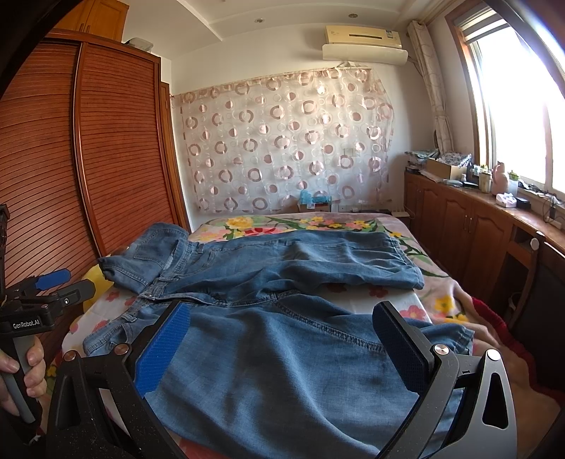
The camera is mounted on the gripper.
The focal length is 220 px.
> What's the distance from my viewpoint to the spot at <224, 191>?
2274 millimetres
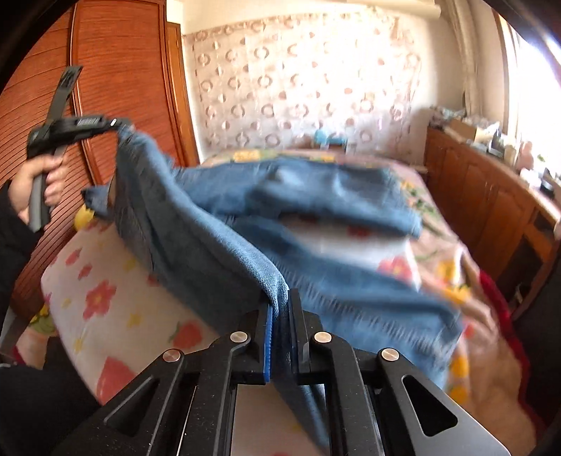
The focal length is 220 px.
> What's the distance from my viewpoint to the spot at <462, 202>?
1147 millimetres
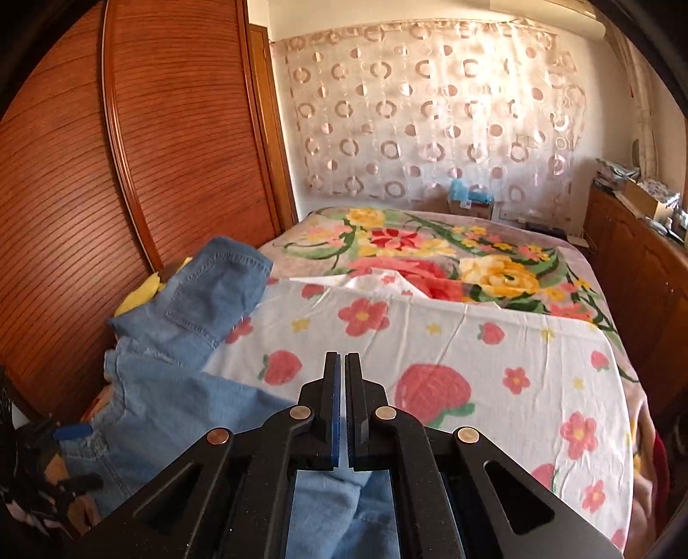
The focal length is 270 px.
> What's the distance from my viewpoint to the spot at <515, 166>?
1412 millimetres
